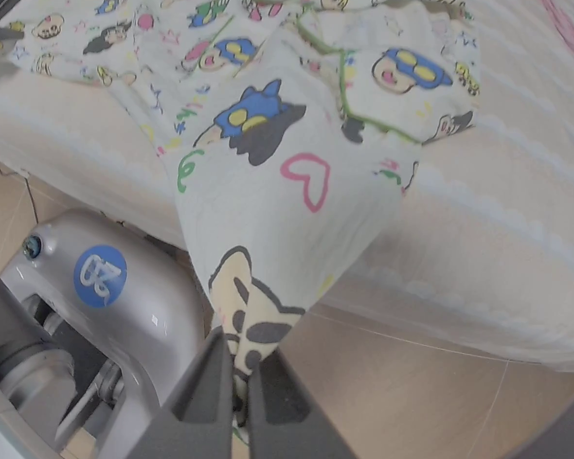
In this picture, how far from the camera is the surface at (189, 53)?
17.6 cm

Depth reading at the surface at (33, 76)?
17.1 cm

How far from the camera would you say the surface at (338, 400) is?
52.0 cm

